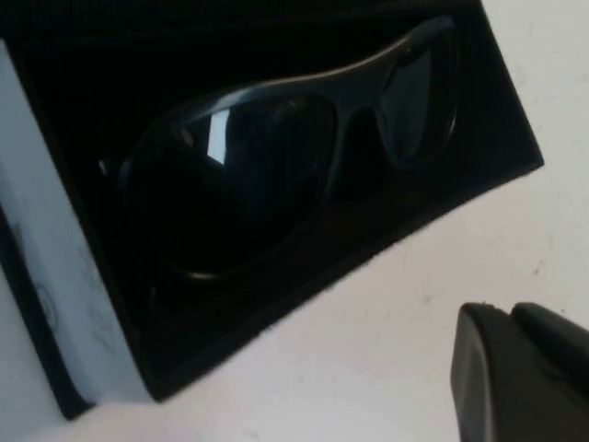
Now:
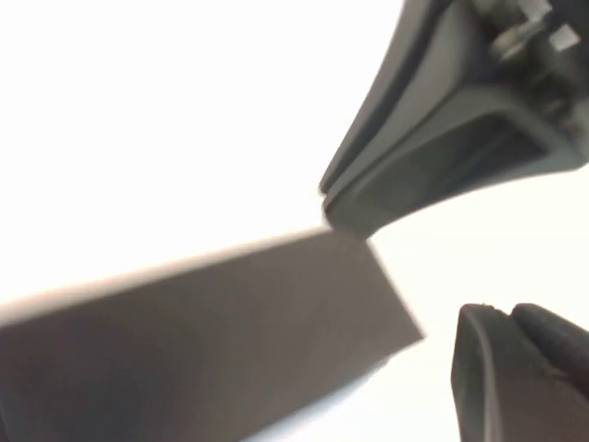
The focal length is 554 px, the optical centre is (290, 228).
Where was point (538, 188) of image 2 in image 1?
out of view
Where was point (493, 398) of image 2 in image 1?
on the gripper
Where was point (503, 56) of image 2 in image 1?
out of view
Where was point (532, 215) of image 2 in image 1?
out of view
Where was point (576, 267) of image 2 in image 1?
out of view
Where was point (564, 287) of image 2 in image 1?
out of view
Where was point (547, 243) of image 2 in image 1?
out of view
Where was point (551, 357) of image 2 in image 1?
on the gripper
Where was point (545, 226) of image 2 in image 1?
out of view
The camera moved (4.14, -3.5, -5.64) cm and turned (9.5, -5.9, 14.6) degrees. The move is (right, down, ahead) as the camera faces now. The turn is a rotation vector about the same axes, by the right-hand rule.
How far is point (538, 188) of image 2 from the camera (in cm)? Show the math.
Match in image 1: out of view, so can't triangulate
Estimated depth ≈ 37.7 cm
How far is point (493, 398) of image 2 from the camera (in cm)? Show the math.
Match in image 1: it moves with the camera, so can't triangulate
Estimated depth ≈ 7.2 cm
